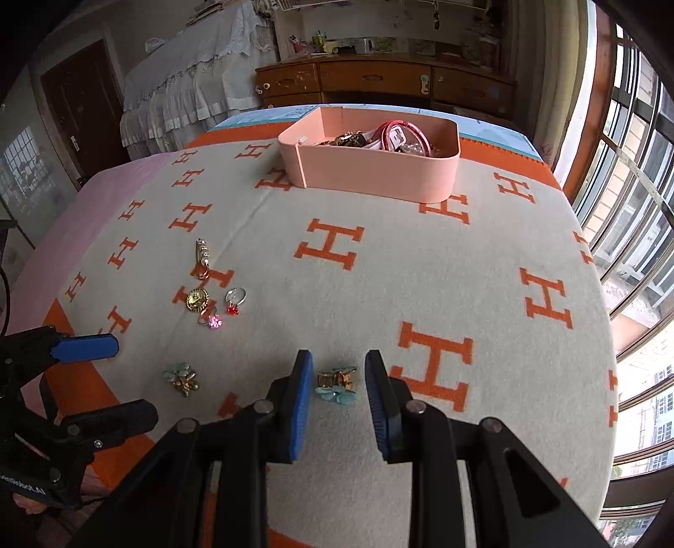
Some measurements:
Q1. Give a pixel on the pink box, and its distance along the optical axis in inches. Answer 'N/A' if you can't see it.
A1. [379, 177], 8.0 in

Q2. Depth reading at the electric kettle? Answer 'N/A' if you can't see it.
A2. N/A

